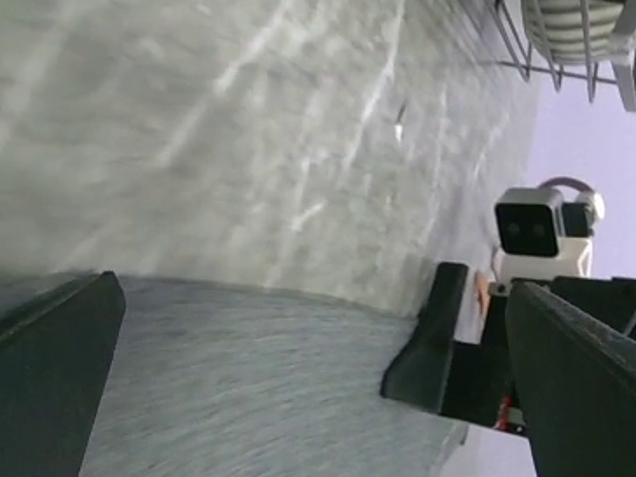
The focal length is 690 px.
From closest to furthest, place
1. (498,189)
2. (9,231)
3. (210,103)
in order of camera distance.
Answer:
1. (9,231)
2. (210,103)
3. (498,189)

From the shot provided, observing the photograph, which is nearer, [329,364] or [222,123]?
[222,123]

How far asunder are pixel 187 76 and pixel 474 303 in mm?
459

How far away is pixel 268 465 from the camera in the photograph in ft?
0.844

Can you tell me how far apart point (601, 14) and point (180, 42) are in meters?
0.282

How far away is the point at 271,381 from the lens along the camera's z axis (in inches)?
9.78

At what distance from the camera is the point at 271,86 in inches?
8.39

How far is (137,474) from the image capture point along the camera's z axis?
18.0cm

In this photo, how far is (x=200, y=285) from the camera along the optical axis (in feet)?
0.636

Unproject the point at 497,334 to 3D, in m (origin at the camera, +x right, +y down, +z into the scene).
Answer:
(0.118, 0.063, 0.449)

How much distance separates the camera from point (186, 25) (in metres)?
0.168

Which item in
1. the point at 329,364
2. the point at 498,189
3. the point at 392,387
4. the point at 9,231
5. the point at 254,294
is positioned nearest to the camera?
the point at 9,231

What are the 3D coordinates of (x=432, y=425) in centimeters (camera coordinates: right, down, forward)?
(9.2, 14.9, 55.0)

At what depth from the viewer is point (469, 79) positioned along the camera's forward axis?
0.479 metres

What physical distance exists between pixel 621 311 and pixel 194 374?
0.277 metres

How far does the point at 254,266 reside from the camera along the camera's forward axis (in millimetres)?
223

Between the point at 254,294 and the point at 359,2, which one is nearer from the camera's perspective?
the point at 254,294

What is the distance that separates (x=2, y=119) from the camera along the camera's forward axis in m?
0.123

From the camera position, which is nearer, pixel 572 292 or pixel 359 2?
pixel 359 2

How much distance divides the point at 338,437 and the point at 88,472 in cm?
18.2

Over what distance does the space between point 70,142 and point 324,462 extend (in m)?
0.219

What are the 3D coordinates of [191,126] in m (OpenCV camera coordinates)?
(-0.033, -0.029, 0.178)

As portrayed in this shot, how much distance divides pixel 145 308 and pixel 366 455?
0.241m
